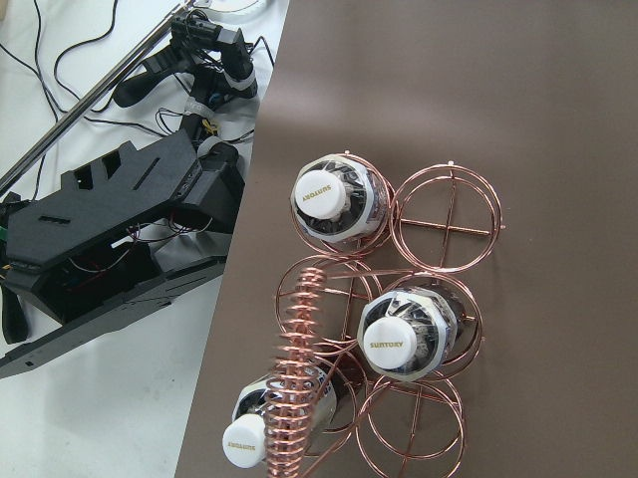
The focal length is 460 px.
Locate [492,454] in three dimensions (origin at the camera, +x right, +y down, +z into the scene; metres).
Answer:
(0.172, 0.211, 0.458)

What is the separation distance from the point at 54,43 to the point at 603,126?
2.671 feet

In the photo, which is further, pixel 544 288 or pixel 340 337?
pixel 340 337

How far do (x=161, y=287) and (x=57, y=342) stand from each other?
6.87 inches

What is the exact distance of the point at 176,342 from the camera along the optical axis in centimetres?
67.6

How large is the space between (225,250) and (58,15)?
1.659 feet

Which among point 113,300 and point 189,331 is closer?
point 113,300

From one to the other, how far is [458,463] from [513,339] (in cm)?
13.7

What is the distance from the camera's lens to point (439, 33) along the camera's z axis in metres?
0.485

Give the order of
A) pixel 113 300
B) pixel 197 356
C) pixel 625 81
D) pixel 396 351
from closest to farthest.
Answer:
pixel 396 351 → pixel 625 81 → pixel 113 300 → pixel 197 356

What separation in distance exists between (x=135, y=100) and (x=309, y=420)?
58.1 centimetres

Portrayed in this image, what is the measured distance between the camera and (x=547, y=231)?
1.478ft

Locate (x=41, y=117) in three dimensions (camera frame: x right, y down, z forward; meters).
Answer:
(-0.462, -0.207, 0.768)

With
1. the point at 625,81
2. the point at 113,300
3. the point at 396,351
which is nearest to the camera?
the point at 396,351

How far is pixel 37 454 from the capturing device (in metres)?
0.742

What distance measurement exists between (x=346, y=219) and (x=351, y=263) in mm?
186

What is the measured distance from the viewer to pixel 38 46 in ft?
2.549

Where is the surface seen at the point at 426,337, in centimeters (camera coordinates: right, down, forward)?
(6.8, 6.1, 29.8)

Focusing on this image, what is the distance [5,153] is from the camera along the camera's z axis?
30.98 inches

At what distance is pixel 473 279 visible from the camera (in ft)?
1.537

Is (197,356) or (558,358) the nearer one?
(558,358)

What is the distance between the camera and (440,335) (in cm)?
30.2

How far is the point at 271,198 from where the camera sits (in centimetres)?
53.1
